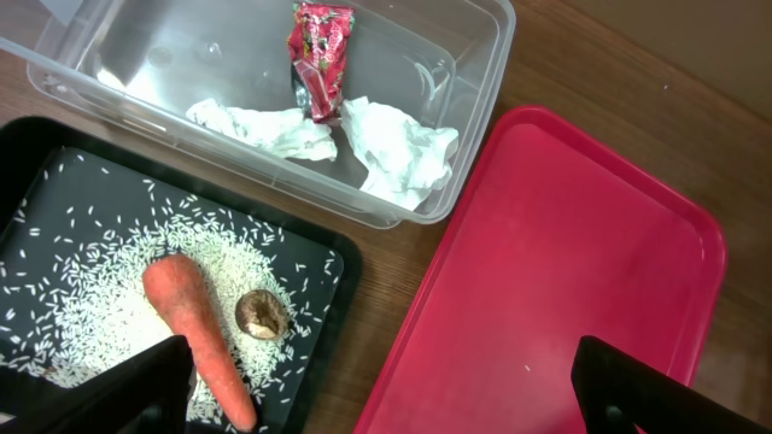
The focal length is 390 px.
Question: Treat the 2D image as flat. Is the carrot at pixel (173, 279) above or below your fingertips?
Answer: above

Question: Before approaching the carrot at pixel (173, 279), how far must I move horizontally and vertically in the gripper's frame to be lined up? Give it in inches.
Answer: 6.0 in left / 3.5 in down

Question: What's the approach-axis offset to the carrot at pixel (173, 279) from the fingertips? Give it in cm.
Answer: 15.8 cm

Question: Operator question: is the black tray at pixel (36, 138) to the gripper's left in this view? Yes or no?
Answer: yes

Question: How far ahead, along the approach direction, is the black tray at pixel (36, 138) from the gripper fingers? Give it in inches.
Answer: 8.4 in

